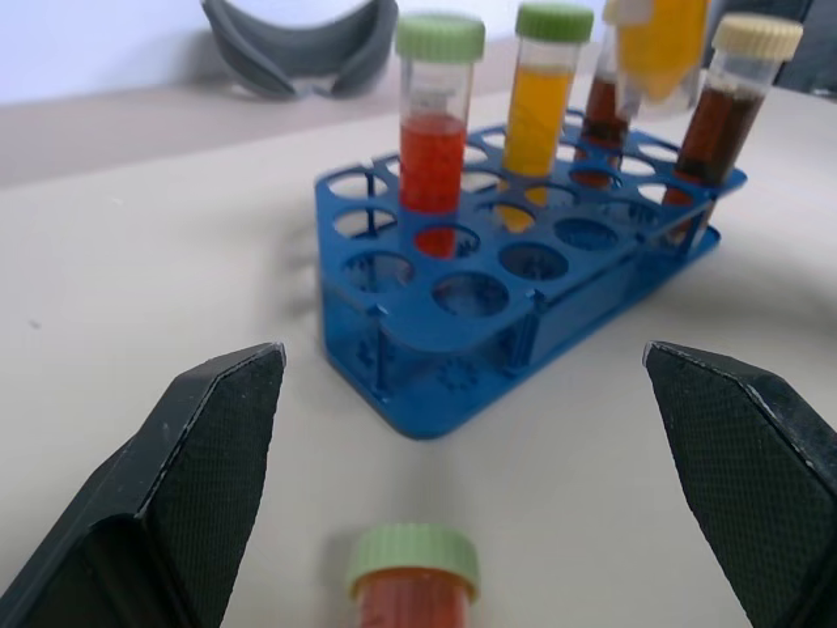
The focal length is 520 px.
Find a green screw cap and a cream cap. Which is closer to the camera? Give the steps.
Green screw cap: pixel (423, 546), depth ≈ 13.4 cm
Cream cap: pixel (753, 35), depth ≈ 23.1 cm
Comparison: 13.4 < 23.1
Answer: green screw cap
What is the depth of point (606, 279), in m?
0.23
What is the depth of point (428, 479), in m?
0.18
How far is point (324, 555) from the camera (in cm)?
15.4
